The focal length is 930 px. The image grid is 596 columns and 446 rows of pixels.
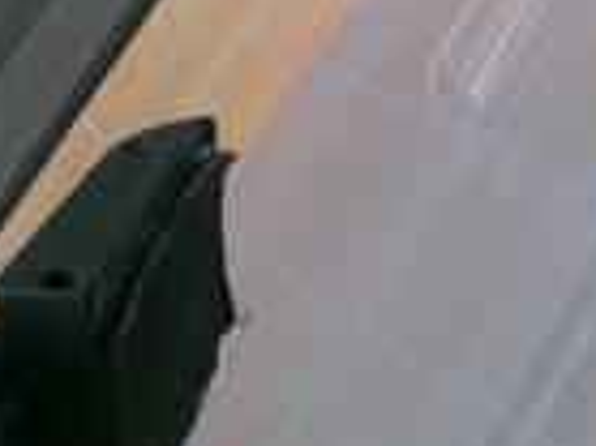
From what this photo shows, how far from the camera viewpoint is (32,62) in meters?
1.649

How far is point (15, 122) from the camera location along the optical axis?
1.610 meters

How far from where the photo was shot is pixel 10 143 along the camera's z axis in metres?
1.590

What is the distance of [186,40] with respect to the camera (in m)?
0.530
